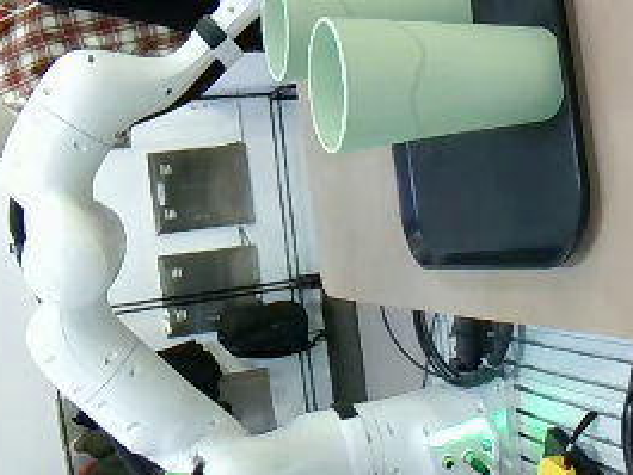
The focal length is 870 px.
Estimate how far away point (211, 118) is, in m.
4.441
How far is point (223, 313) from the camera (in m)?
4.171
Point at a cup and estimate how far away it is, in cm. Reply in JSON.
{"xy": [388, 84], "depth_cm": 51.3}
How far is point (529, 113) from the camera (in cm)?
57.2
